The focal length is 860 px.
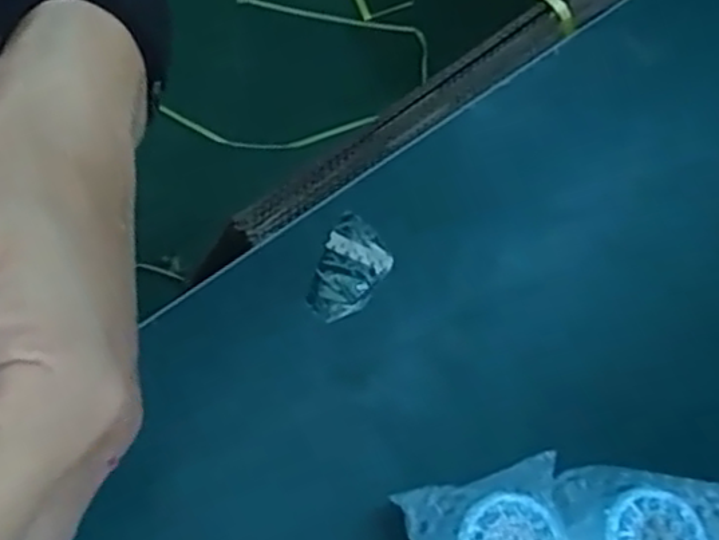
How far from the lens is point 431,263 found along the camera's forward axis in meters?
0.614

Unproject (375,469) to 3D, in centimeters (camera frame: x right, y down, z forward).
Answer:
(0.6, 11.9, 52.3)

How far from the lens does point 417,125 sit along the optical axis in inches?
25.45

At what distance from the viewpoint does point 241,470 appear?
52.9 centimetres

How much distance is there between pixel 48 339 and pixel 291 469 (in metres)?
0.384

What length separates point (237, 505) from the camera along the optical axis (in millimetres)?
518

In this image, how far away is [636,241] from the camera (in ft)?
2.395

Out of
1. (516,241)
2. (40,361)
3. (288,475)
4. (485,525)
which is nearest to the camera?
(40,361)

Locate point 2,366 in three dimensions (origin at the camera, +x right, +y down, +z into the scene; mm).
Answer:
(-70, 19, 159)

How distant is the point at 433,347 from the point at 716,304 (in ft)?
0.876

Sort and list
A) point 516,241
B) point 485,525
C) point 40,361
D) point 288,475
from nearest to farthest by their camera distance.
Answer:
point 40,361
point 485,525
point 288,475
point 516,241

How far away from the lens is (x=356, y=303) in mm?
564

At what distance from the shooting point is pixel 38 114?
0.187m

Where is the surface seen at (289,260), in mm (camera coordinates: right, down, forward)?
(-49, -6, 575)

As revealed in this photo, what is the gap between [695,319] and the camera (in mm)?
720

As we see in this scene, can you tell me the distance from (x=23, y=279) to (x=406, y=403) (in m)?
0.397

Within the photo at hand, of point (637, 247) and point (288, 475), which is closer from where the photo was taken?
point (288, 475)

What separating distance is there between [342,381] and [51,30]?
37.2cm

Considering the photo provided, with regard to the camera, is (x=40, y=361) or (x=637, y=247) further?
(x=637, y=247)

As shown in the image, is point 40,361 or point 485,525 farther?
point 485,525

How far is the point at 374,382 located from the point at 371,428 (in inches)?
1.13

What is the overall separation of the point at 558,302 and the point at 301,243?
0.739ft

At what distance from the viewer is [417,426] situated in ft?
1.754
